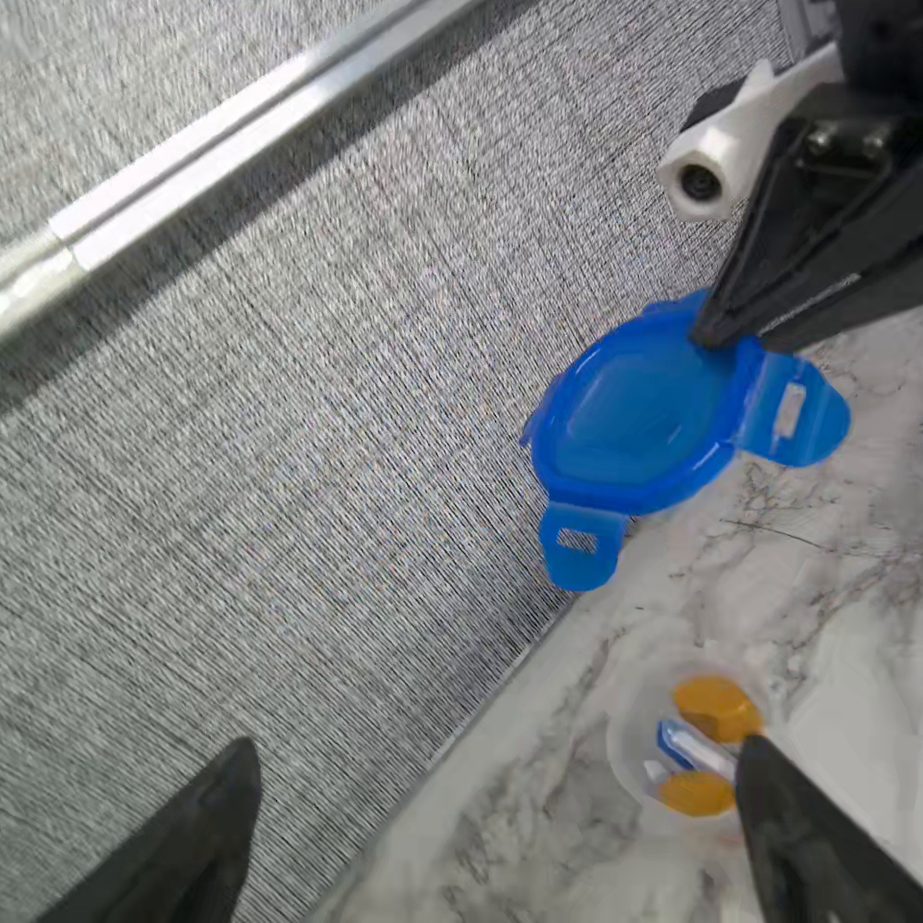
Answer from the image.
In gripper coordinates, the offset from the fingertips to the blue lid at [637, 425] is 5.2 centimeters to the right, 1.8 centimeters up and 10.2 centimeters forward.
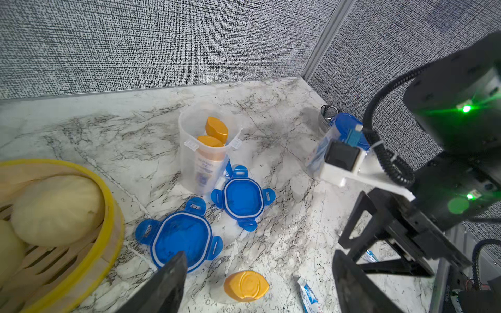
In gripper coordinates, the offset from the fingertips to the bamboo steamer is 21.0 centimeters to the left, 9.9 centimeters down and 5.3 centimeters forward.
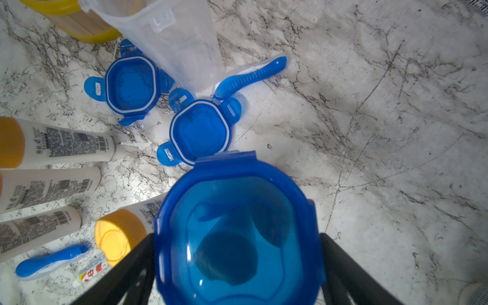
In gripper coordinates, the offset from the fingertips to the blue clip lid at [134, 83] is 15.6 centimeters to the left, 5.5 centimeters up and 20.4 centimeters forward.
